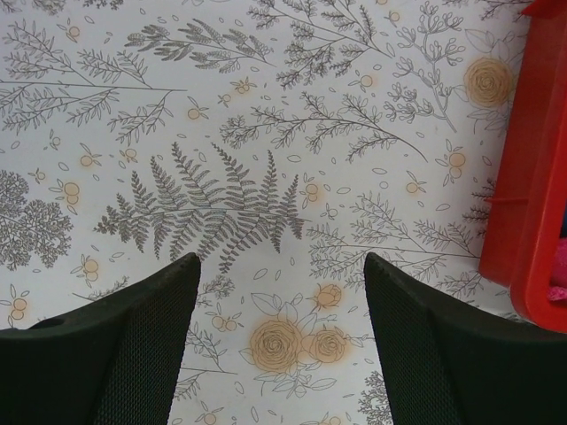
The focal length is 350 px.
Operator: If I'm looking through this camera, how far away is pixel 390,254? A rough figure will do.
Robot: 271 mm.
Operator: What is the depth value of pixel 295,115? A rough figure will do.
Robot: 266 mm.
Operator: Depth to pixel 220,228, please. A rough figure will do.
Robot: 265 mm.
Operator: Between pixel 26,81 and pixel 445,282, how far is it? A rough figure will do.
Robot: 355 mm.
Operator: Depth to pixel 26,81, please. A rough figure will do.
Robot: 257 mm.
Operator: Let me know the depth of pixel 145,248. A rough figure will do.
Robot: 263 mm.
Operator: What's the distance from my viewpoint to pixel 368,62? A rough figure will do.
Robot: 267 mm.
Operator: Give the 3D distance separating pixel 220,228 and pixel 368,62. A rough figure will do.
Robot: 172 mm.
